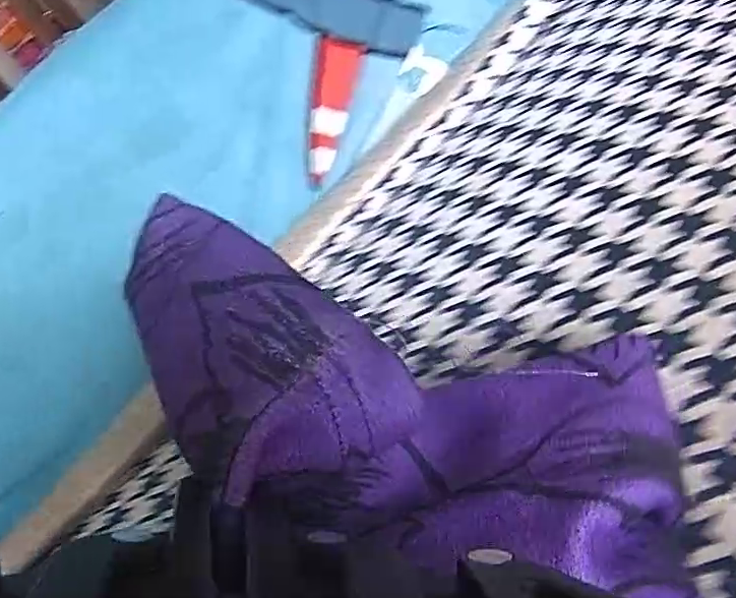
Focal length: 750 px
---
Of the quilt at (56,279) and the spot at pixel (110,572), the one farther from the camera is the quilt at (56,279).
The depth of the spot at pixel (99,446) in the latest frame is 389 millimeters.
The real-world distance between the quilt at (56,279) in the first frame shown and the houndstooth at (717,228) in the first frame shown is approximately 326 millimeters.
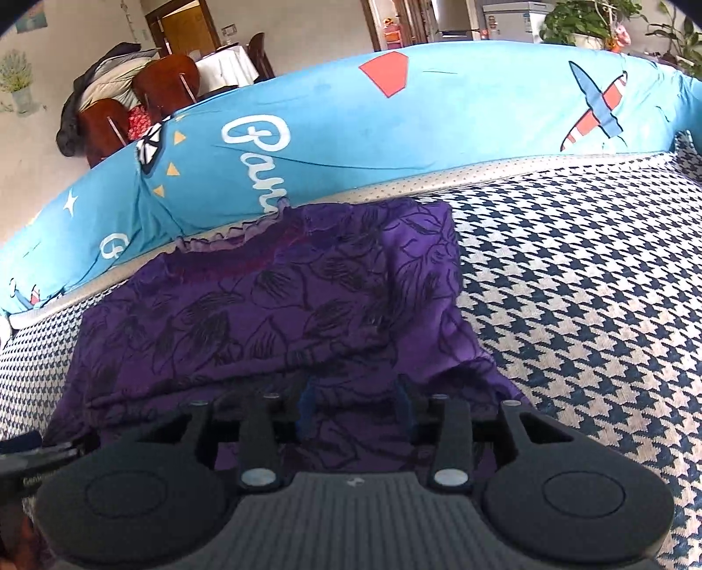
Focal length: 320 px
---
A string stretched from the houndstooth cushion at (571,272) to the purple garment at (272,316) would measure 255 millimeters.
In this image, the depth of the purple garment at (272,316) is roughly 258 millimeters.
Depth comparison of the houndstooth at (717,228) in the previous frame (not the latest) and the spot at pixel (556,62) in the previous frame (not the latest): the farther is the spot at pixel (556,62) in the previous frame (not the latest).
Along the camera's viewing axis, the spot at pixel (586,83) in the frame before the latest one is 378 millimeters out.
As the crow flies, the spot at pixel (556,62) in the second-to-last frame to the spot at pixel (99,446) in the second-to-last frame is 334 millimeters.
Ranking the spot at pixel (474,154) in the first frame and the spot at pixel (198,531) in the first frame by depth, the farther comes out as the spot at pixel (474,154) in the first frame.
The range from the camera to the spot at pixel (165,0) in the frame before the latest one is 408 millimeters.
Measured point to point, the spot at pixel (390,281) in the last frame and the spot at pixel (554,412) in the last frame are 153 millimeters apart.
